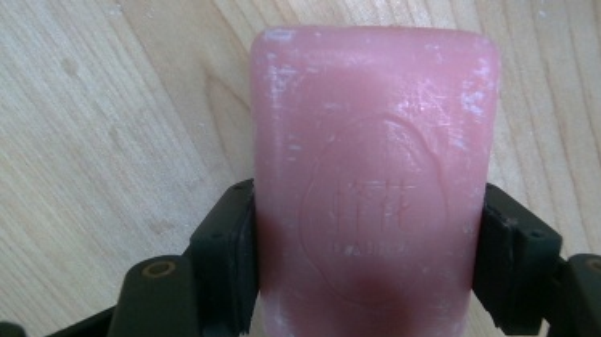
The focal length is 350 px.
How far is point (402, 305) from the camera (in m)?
0.07
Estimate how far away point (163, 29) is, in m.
0.09
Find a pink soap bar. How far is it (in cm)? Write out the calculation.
Location: (375, 97)
Opposite edges: (256, 189), (482, 189)
Apparent span = 482 - 256 = 226 px
True span ≈ 4.4 cm
Depth = focal length × true span / apparent span = 350 × 4.4 / 226 = 6.8 cm
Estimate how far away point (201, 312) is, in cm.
6.5
